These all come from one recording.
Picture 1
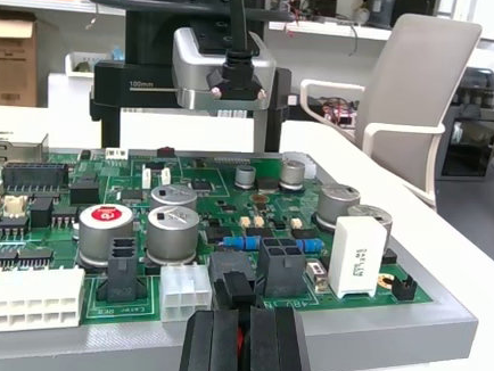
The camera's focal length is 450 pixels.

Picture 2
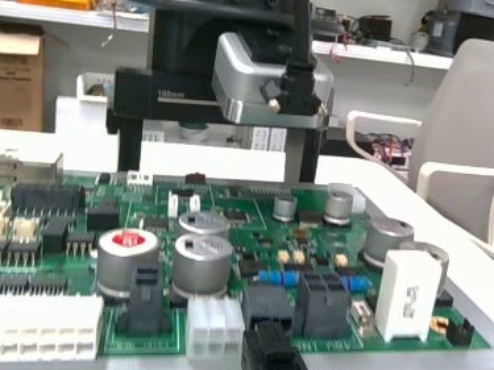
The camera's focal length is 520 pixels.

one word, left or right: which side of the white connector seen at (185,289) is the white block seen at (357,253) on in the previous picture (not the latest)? right
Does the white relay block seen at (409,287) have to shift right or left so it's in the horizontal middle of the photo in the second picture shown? left
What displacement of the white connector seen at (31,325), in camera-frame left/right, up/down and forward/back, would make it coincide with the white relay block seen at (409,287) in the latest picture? right: 10.3 cm, up: 0.2 cm, forward: 3.3 cm
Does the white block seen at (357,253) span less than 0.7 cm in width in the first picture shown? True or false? false
